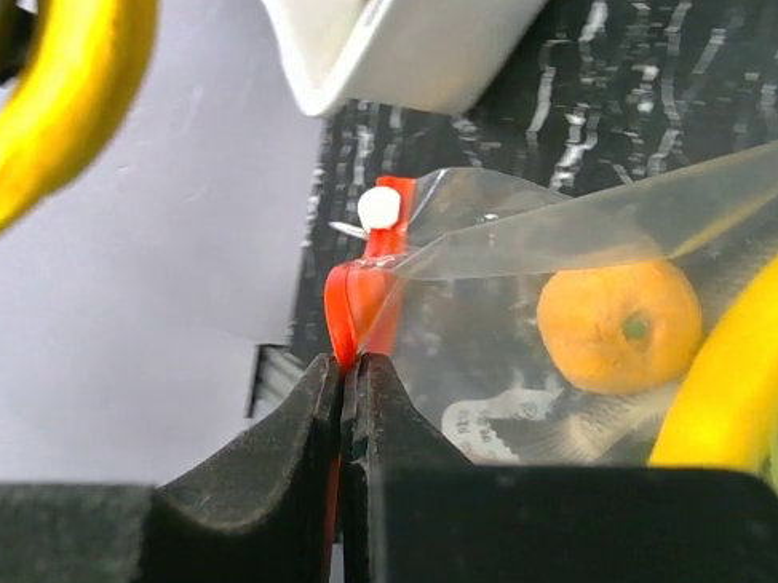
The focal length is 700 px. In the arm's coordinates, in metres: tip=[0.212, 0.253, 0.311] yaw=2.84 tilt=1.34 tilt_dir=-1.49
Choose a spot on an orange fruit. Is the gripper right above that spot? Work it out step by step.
Orange fruit: at (620, 315)
Where the gripper would land: (733, 394)
Gap right in the image ≈ -0.040 m
Gap up in the image ≈ 0.034 m
Image right, in the arm's axes = (cos(yaw), sin(yaw)) = (cos(2.84), sin(2.84)) = (-0.955, 0.297)
Image up, in the arm's axes = (-sin(yaw), cos(yaw)) = (-0.297, -0.955)
Move = gap right * image right + gap up * image up = -0.040 * (-0.955, 0.297) + 0.034 * (-0.297, -0.955) = (0.028, -0.044) m
New position = tip + move = (0.212, 0.253) + (0.028, -0.044) = (0.240, 0.209) m
Distance to move = sqrt(0.028^2 + (-0.044)^2) = 0.052 m
Lined up (within 0.02 m)? 0.052 >= 0.02, so no
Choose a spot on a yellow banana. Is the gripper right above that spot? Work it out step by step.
Yellow banana: at (56, 123)
Where the gripper would land: (733, 394)
Gap right in the image ≈ -0.114 m
Gap up in the image ≈ 0.094 m
Image right, in the arm's axes = (cos(yaw), sin(yaw)) = (cos(2.84), sin(2.84)) = (-0.955, 0.297)
Image up, in the arm's axes = (-sin(yaw), cos(yaw)) = (-0.297, -0.955)
Move = gap right * image right + gap up * image up = -0.114 * (-0.955, 0.297) + 0.094 * (-0.297, -0.955) = (0.081, -0.124) m
New position = tip + move = (0.212, 0.253) + (0.081, -0.124) = (0.293, 0.129) m
Distance to move = sqrt(0.081^2 + (-0.124)^2) = 0.148 m
Lined up (within 0.02 m)? 0.148 >= 0.02, so no
